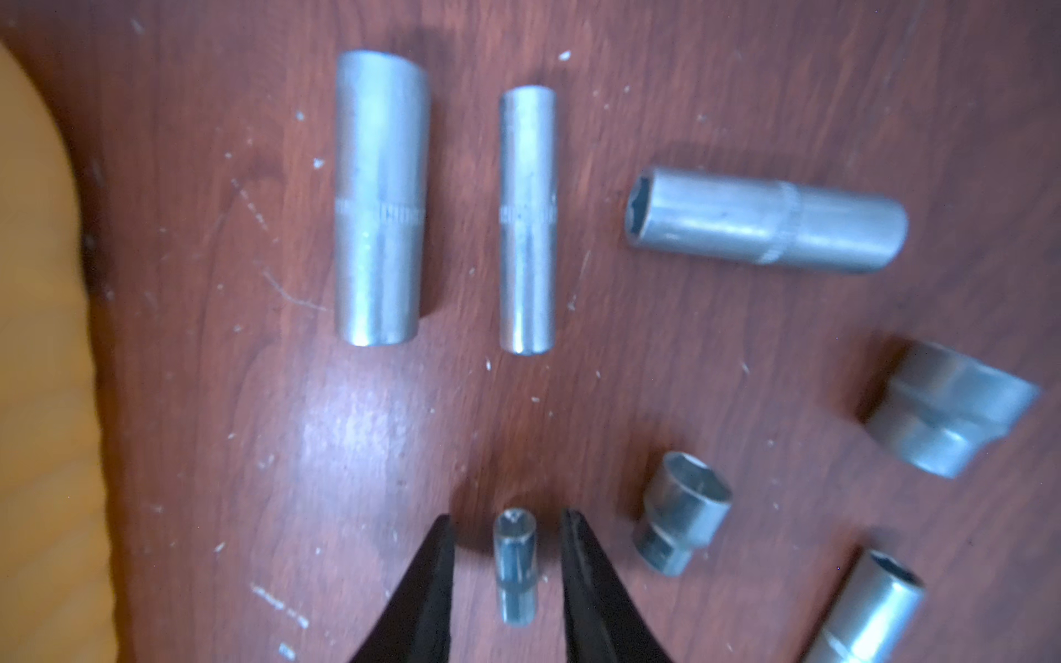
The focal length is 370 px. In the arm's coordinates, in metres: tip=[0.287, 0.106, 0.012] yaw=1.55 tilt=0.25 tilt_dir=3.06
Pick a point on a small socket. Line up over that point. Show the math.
Small socket: pixel (516, 569)
Spot straight below the gripper: (519, 539)
Gap right in the picture ≈ -0.001 m
Gap up in the picture ≈ -0.005 m
Picture right, in the arm's axes = (cos(yaw), sin(yaw)) = (cos(1.55), sin(1.55)) = (0.021, 1.000)
Picture up, in the arm's axes = (-sin(yaw), cos(yaw)) = (-1.000, 0.021)
Move = gap right × picture right + gap up × picture up = -0.001 × (0.021, 1.000) + (-0.005) × (-1.000, 0.021) = (0.005, -0.001) m
Target = tip + move = (0.287, 0.106) + (0.005, -0.001) = (0.292, 0.105) m
Distance to move = √(0.005² + (-0.001)²) = 0.005 m
Lined up before the move (within 0.02 m)? 0.005 < 0.02, so yes
